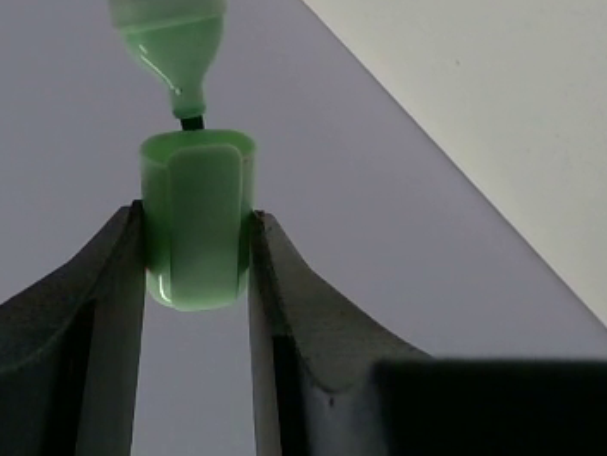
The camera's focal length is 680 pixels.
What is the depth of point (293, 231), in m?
0.663
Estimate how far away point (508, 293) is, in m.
0.658
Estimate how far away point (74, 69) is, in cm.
69.2
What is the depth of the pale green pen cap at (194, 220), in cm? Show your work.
Actual size: about 2.1 cm
Edges: (145, 220), (245, 220)
Size in pixels = 245 - 145 = 100 px
Depth = focal length * actual size / size in pixels = 680 * 2.1 / 100 = 14.3 cm
